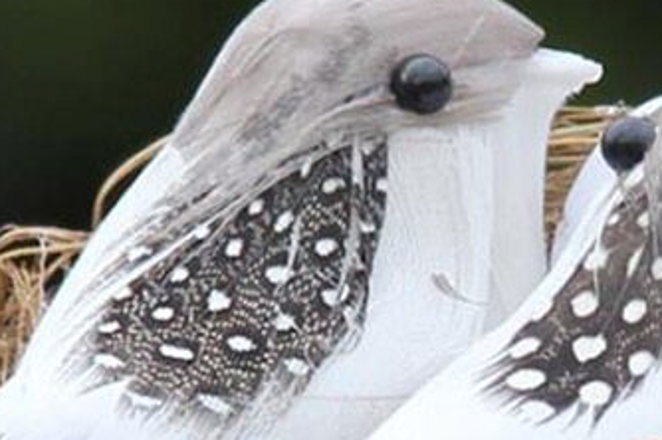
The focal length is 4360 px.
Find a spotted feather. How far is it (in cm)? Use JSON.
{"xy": [248, 296], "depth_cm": 41.0}
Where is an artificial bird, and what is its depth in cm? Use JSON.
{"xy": [211, 314], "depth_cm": 40.8}
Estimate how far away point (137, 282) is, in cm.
41.2
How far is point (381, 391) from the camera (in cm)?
40.5
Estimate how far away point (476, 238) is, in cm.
41.8
